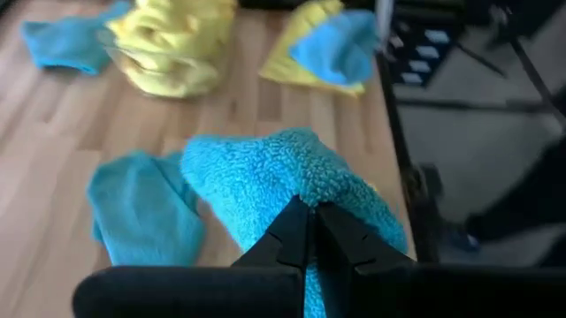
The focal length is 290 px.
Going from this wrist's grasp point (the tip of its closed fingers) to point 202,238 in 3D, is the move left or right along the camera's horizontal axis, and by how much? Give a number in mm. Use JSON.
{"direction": "left", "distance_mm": 114}

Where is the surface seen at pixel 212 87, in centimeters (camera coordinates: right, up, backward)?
(-12.3, 12.7, -48.7)

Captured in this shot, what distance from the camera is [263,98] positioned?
498mm

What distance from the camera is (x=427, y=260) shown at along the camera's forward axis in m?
0.38

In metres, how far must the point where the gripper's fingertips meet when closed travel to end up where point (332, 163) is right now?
0.02

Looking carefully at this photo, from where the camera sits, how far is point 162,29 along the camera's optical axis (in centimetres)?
38.8

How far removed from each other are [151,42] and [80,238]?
27.1 cm

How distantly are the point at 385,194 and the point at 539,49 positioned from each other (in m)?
2.59

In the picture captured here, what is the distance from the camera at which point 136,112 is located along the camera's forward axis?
0.46 m

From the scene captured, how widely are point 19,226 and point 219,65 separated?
0.35 m

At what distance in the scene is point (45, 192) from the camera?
383mm

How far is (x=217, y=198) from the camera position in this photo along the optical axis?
134 millimetres

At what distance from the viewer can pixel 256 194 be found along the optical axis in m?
0.12

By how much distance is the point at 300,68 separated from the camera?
20.74 inches

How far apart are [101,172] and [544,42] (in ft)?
9.78

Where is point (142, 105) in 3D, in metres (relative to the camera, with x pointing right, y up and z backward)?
(-0.234, 0.093, -0.470)

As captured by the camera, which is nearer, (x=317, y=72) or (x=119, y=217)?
(x=119, y=217)

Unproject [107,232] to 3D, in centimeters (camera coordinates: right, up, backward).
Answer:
(-21.2, -8.5, -34.0)

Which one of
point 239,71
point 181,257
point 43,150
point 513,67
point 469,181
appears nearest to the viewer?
point 181,257

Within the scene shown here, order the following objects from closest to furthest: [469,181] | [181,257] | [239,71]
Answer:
[181,257]
[239,71]
[469,181]

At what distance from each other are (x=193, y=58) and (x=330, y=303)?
41.7cm

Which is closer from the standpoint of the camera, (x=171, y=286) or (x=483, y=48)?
(x=171, y=286)

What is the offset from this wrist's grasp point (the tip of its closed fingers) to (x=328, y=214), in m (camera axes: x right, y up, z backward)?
(0.003, 0.003, 0.023)

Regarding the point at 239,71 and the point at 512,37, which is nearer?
the point at 239,71

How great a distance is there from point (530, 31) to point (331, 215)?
9.648 ft

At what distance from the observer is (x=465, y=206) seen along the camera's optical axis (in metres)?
1.41

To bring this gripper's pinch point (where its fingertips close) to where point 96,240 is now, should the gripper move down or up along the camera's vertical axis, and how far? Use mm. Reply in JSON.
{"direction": "down", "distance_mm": 80}
